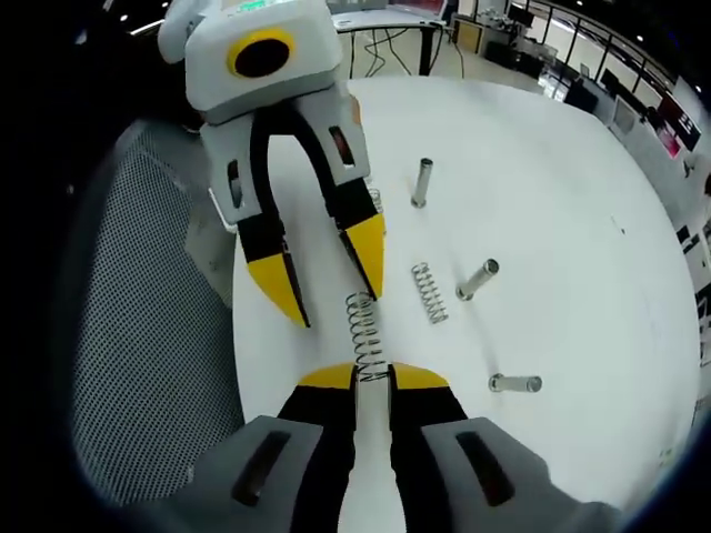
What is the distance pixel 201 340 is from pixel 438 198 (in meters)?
0.295

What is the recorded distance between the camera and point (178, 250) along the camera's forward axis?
0.622ft

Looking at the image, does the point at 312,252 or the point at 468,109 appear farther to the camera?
the point at 468,109

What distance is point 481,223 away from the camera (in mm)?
232

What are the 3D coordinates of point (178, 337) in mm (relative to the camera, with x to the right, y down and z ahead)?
(-173, 68, 160)

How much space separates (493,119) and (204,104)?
1.523 ft

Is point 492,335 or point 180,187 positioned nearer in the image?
point 492,335

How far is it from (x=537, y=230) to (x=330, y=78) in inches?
10.56

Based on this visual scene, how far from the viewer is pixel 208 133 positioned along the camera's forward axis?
93 mm

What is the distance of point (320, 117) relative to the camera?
4.24 inches

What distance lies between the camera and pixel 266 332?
0.191m

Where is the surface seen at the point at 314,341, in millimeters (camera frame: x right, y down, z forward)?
(-41, 65, 187)

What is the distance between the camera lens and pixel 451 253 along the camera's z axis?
0.713 feet

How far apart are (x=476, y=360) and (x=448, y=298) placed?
0.061 metres

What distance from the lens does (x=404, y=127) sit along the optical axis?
0.315 metres

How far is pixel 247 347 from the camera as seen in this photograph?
0.609 feet

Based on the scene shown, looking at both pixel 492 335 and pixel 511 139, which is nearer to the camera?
pixel 492 335

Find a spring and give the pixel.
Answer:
[364,327]
